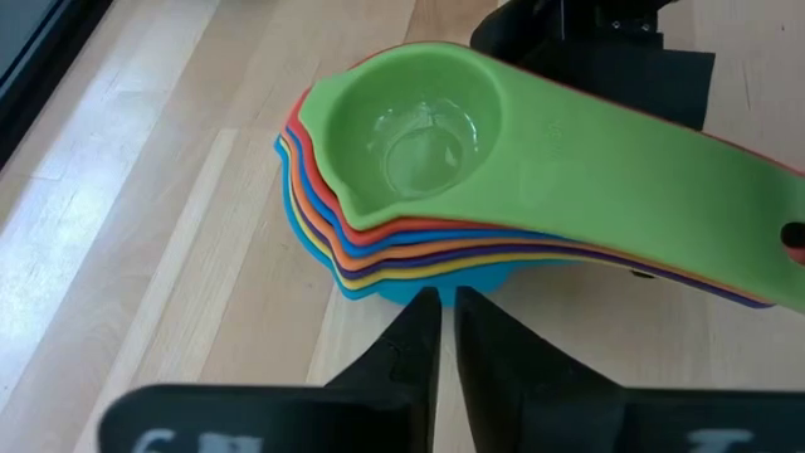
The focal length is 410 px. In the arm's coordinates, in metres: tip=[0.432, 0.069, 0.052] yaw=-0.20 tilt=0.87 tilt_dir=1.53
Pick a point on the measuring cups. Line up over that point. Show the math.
Measuring cups: at (415, 139)
Spot straight below the gripper: (460, 345)
Gap right in the picture ≈ -0.004 m
Gap up in the picture ≈ 0.043 m
Picture right, in the arm's axes = (cos(yaw), sin(yaw)) = (cos(-0.20), sin(-0.20)) = (0.980, -0.199)
Picture up, in the arm's axes = (-sin(yaw), cos(yaw)) = (0.199, 0.980)
Move = gap right × picture right + gap up × picture up = -0.004 × (0.980, -0.199) + 0.043 × (0.199, 0.980) = (0.005, 0.043) m
Goal = tip + move = (0.432, 0.069) + (0.005, 0.043) = (0.437, 0.112) m
Length of the move = √(0.005² + 0.043²) = 0.043 m
Lined up already (within 0.02 m)? 0.043 ≥ 0.02, so no
